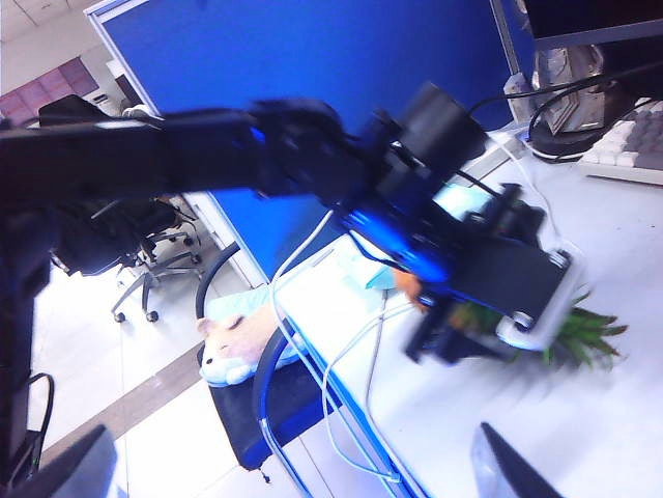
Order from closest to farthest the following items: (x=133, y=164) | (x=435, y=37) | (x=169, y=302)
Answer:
1. (x=133, y=164)
2. (x=435, y=37)
3. (x=169, y=302)

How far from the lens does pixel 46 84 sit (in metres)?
4.010

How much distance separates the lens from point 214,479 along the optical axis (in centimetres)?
156.1

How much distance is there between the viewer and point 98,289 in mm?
3675

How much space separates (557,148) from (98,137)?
0.632 m

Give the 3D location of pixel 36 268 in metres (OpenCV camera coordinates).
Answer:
(-0.234, 0.016, 0.369)

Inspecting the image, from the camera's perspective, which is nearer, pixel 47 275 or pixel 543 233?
pixel 47 275

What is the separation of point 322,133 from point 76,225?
2.383 meters

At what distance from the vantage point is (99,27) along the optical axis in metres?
0.595

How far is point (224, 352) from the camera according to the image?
1126 millimetres

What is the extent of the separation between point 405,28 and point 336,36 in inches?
5.11

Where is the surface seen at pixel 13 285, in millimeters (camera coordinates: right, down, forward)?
(-232, 27, 339)

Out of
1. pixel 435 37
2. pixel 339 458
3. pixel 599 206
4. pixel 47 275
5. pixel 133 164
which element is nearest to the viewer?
pixel 133 164

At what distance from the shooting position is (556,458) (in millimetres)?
353

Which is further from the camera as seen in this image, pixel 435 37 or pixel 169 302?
pixel 169 302

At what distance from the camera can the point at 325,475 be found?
55.09 inches

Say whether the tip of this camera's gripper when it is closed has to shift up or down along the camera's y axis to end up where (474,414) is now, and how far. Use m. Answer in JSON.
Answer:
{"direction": "down", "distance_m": 0.109}

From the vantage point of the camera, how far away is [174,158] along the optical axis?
0.308 meters

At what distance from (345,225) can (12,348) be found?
0.278 meters

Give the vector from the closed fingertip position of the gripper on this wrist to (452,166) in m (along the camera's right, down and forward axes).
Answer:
(0.086, -0.091, 0.220)

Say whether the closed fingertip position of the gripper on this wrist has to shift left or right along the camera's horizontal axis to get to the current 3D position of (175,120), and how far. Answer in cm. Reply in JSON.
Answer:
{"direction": "left", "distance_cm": 9.7}

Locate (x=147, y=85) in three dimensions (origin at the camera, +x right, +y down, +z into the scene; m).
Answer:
(-0.256, -0.218, 0.639)

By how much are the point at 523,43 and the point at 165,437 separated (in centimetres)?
181.0

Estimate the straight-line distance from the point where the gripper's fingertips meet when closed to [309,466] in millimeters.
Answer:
1503

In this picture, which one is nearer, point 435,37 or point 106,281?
point 435,37

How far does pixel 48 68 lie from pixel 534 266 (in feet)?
15.564

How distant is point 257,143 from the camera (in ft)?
0.999
